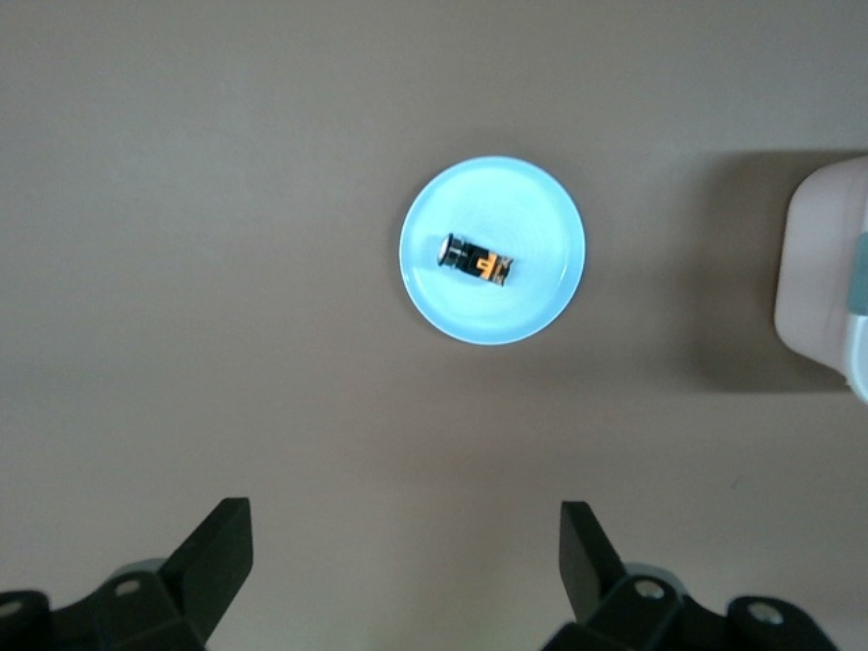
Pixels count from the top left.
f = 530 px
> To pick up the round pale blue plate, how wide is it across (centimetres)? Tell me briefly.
Looks like 18.7 cm.
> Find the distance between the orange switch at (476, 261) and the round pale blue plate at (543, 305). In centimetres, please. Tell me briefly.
About 9.3 cm.
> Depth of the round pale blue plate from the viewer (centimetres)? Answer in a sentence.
It's 54.8 cm away.
